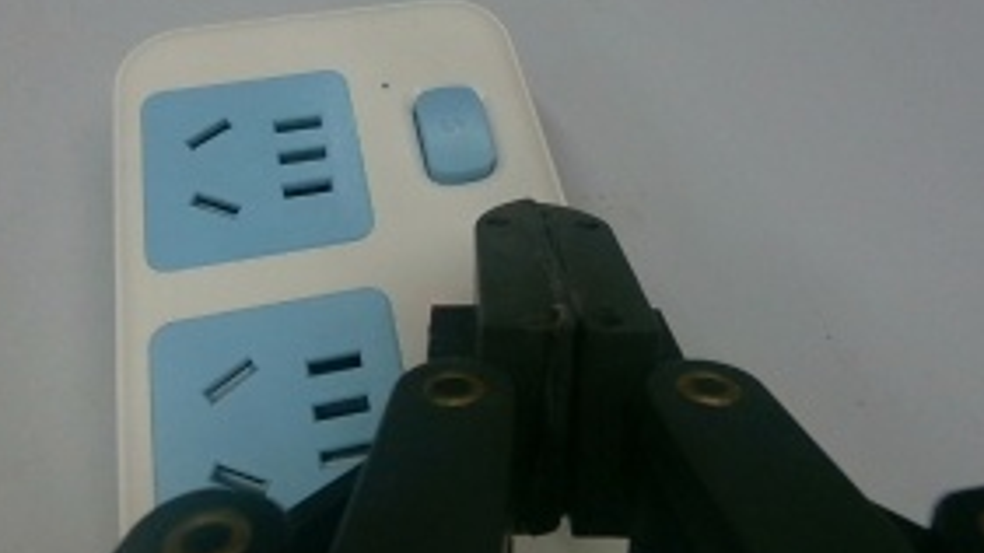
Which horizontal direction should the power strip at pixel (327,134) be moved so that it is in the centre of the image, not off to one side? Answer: right
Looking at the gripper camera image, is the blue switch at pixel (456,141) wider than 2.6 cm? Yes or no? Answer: No
